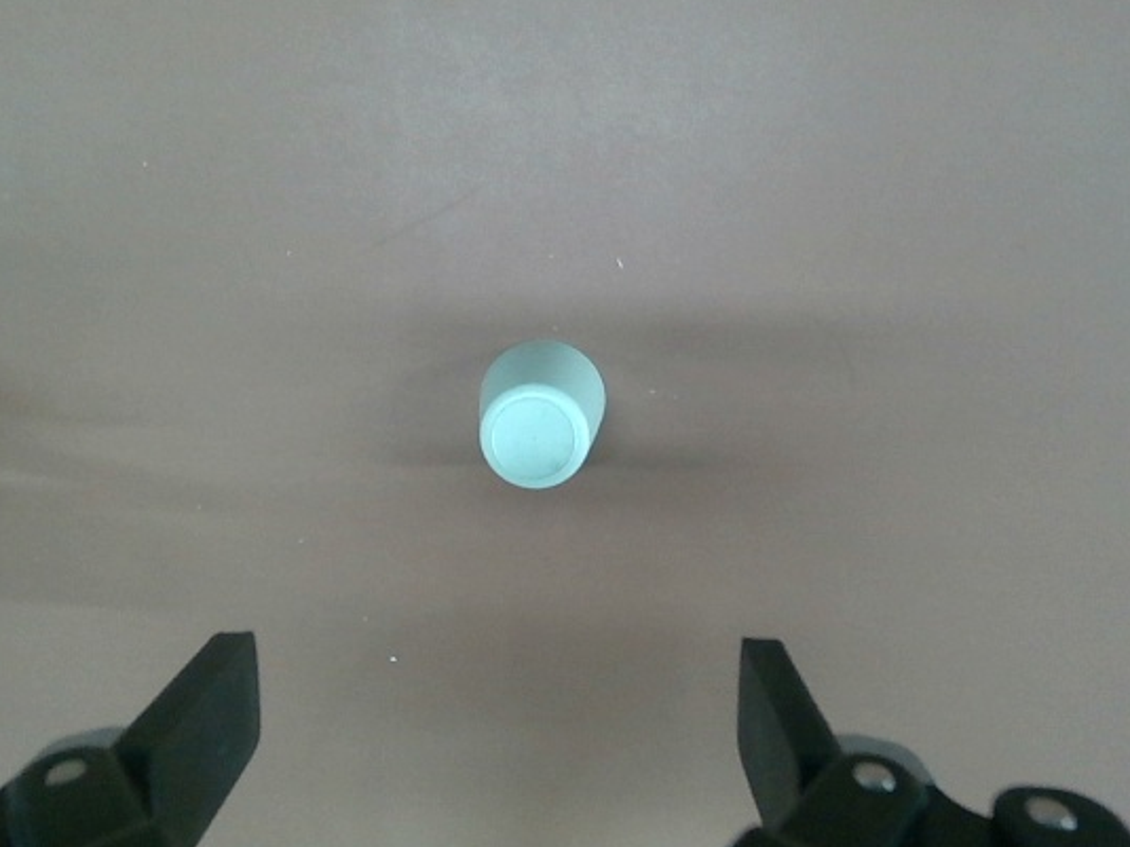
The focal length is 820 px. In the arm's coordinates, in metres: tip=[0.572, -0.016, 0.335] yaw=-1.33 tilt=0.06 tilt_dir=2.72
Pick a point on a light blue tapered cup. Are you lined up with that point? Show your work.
Light blue tapered cup: pixel (543, 398)
Spot straight below the gripper: (553, 395)
Error right in the picture ≈ -0.005 m
Error up in the picture ≈ -0.001 m
Picture right, in the arm's axes = (cos(yaw), sin(yaw)) = (cos(-1.33), sin(-1.33)) = (0.238, -0.971)
Picture up, in the arm's axes = (-sin(yaw), cos(yaw)) = (0.971, 0.238)
Move = error right × picture right + error up × picture up = -0.005 × (0.238, -0.971) + (-0.001) × (0.971, 0.238) = (-0.002, 0.005) m
Goal = tip + move = (0.572, -0.016) + (-0.002, 0.005) = (0.570, -0.011) m
Length of the move = √((-0.002)² + 0.005²) = 0.005 m
Lined up (within 0.02 m)? 0.005 < 0.02, so yes
